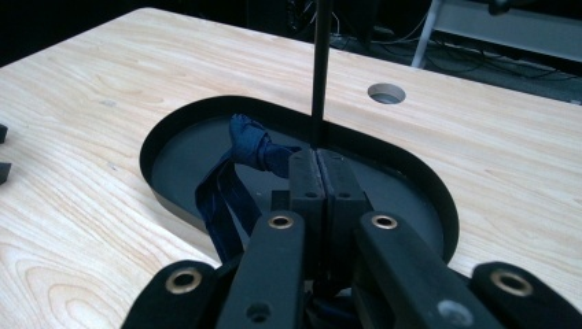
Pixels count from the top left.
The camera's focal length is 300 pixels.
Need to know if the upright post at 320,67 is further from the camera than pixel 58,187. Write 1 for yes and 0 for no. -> 0
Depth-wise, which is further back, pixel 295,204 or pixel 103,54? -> pixel 103,54
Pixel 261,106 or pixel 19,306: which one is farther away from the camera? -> pixel 261,106
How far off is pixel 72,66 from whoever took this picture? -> 46.0 centimeters
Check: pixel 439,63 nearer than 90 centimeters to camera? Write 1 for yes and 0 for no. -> 0
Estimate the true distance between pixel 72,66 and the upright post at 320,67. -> 43.1 centimeters
